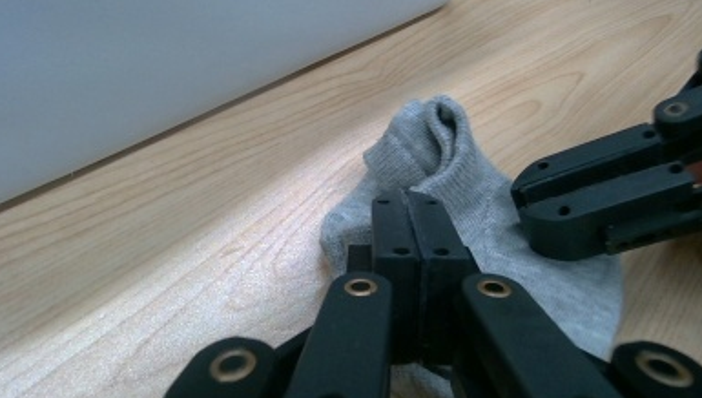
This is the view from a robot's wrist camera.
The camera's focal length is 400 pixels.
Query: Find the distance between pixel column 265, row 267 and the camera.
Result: 12.0 cm
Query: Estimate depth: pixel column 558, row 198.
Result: 10.9 cm
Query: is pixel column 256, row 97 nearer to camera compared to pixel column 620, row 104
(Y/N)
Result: Y
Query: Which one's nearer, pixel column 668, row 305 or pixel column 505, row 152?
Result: pixel column 668, row 305
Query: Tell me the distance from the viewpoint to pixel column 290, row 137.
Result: 15.6 cm
